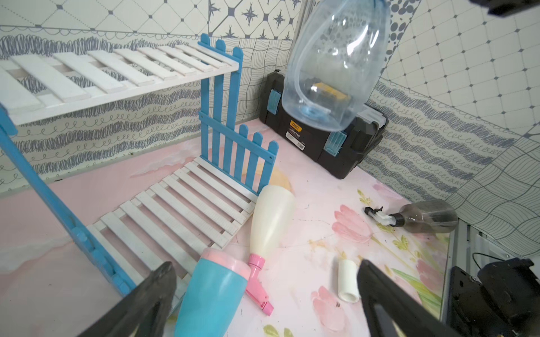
Question: If the image were displayed upside down on a monitor, which of the cream bottle seen at (272, 215) or the blue bottle seen at (210, 294) would a viewer see further down the screen?
Answer: The cream bottle.

Question: Sorting objects by depth in ascending order, with depth measured from the camera, which comes first, the cream bottle seen at (272, 215) or the blue bottle seen at (210, 294)?
Answer: The blue bottle.

